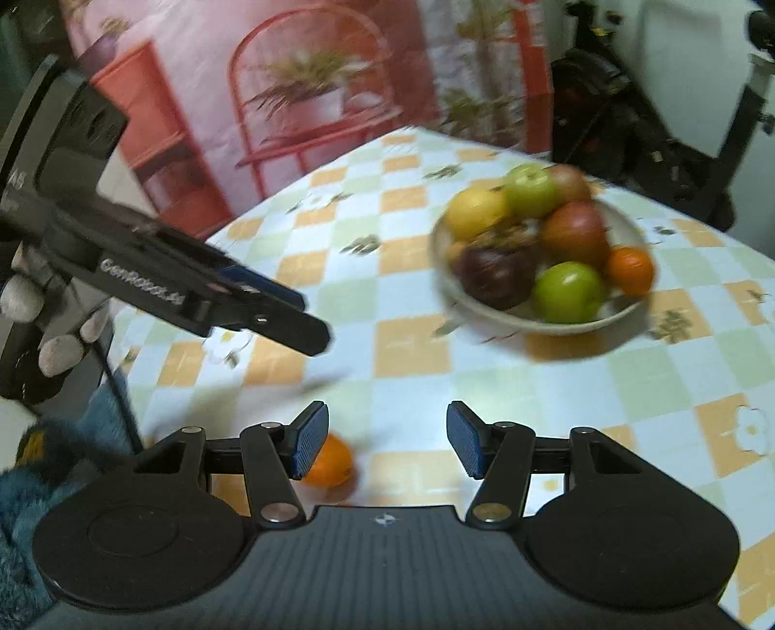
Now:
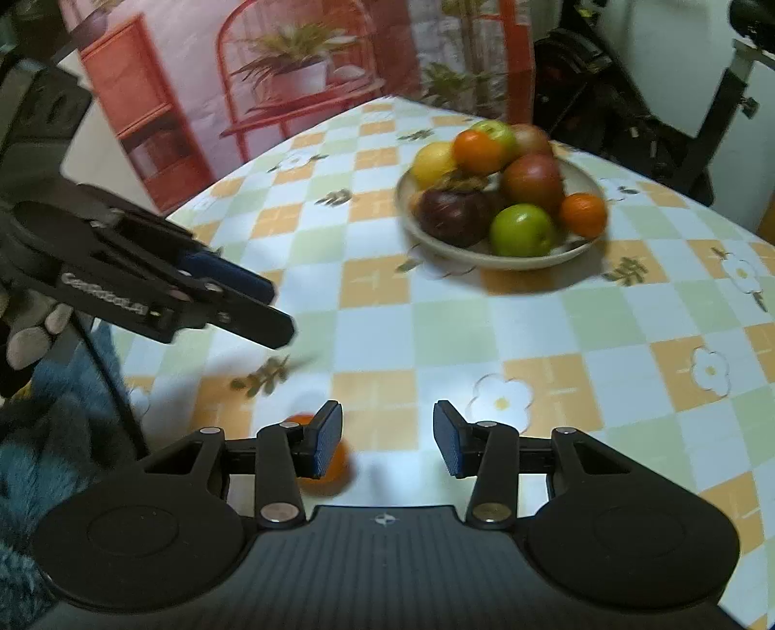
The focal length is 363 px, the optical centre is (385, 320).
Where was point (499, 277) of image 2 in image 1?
[543, 342]
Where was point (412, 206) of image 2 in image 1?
[450, 261]
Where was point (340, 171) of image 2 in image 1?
[365, 213]
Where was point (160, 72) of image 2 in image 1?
[171, 100]
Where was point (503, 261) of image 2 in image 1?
[552, 328]
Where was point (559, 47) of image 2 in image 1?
[575, 68]
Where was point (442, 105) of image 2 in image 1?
[462, 133]
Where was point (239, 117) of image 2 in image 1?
[254, 147]
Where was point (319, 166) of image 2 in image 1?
[342, 208]
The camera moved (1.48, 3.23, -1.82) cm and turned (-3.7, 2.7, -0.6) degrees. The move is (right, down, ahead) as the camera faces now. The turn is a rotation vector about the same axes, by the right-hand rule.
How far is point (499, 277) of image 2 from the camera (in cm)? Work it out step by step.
Same point in image 1: (543, 342)
Lens distortion: too large to triangulate
Estimated depth ≈ 26.2 cm
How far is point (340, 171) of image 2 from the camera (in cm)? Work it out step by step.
Same point in image 1: (365, 213)
Lens distortion: too large to triangulate
Estimated depth ≈ 41.1 cm
